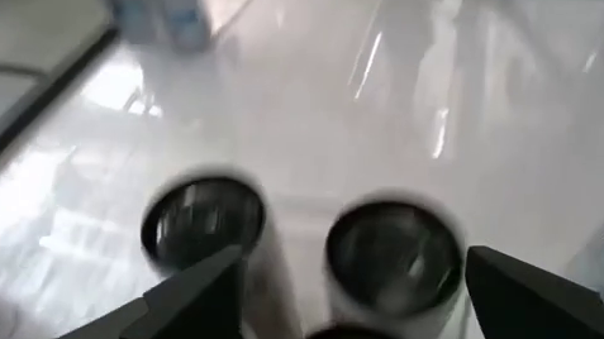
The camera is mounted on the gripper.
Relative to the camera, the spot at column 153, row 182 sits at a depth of 41.3 cm.
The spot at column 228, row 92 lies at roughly 49.1 cm from the camera.
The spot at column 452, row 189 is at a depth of 36.5 cm.
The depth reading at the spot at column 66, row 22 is 255.2 cm.
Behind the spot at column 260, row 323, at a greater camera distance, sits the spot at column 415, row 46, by 31.2 cm.
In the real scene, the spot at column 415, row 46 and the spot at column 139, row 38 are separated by 36.4 cm, point to point.
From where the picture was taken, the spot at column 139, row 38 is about 57.2 cm away.
